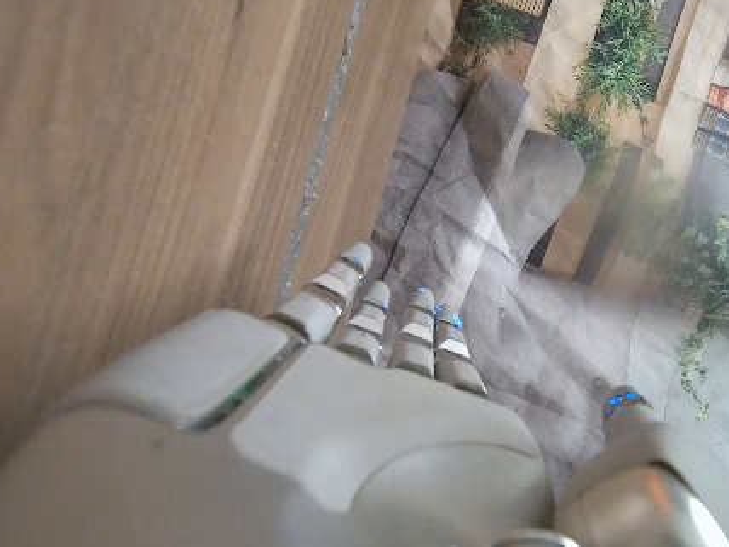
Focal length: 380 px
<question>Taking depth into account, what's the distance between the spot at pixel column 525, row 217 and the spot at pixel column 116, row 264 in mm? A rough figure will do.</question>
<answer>504</answer>
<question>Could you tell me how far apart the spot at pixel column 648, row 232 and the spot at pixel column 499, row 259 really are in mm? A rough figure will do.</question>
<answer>212</answer>
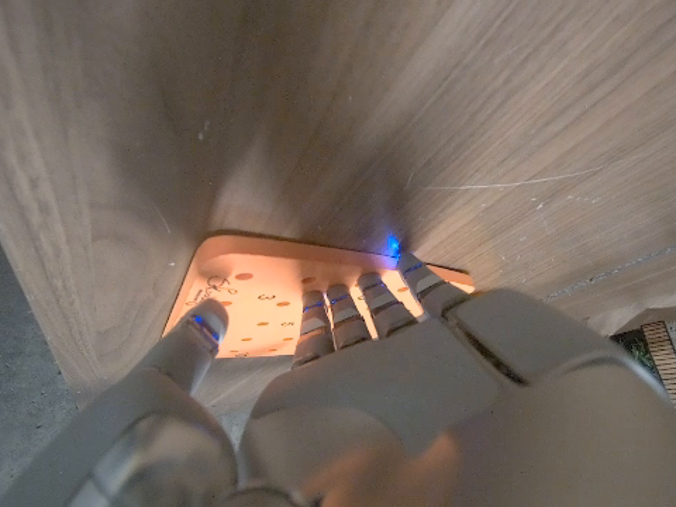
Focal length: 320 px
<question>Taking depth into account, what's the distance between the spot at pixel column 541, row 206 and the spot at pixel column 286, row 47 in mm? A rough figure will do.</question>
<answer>142</answer>
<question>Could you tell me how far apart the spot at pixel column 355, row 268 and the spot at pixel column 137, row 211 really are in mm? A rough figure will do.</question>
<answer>89</answer>
